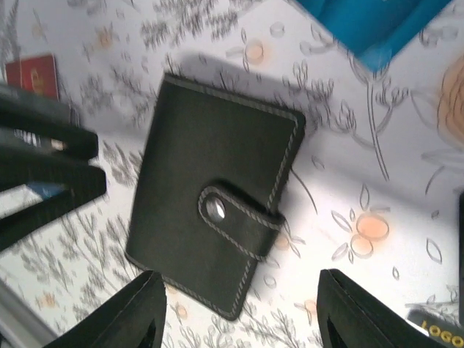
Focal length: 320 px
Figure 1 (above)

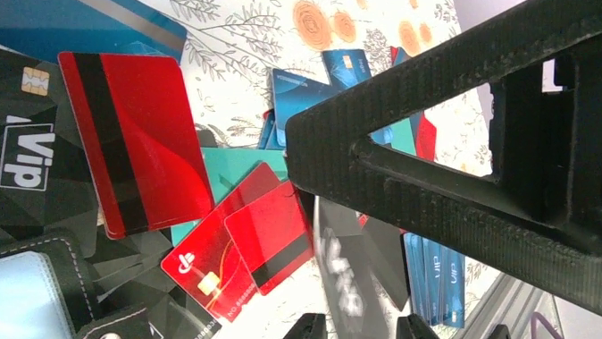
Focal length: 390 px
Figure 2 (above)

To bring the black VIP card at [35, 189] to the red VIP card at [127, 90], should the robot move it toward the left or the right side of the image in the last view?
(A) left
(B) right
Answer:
B
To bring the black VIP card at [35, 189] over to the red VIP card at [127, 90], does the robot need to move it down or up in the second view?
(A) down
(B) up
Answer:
B
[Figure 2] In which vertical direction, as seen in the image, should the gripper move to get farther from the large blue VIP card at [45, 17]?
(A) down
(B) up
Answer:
A
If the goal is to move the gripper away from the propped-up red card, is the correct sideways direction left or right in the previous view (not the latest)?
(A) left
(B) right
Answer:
B
